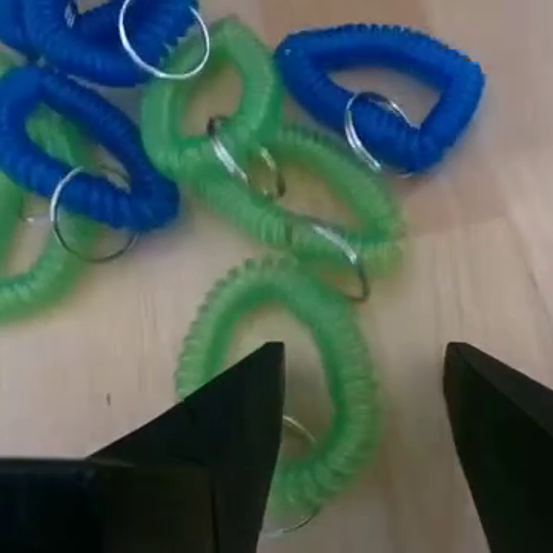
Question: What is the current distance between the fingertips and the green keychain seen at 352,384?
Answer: Roughly 0.009 metres.

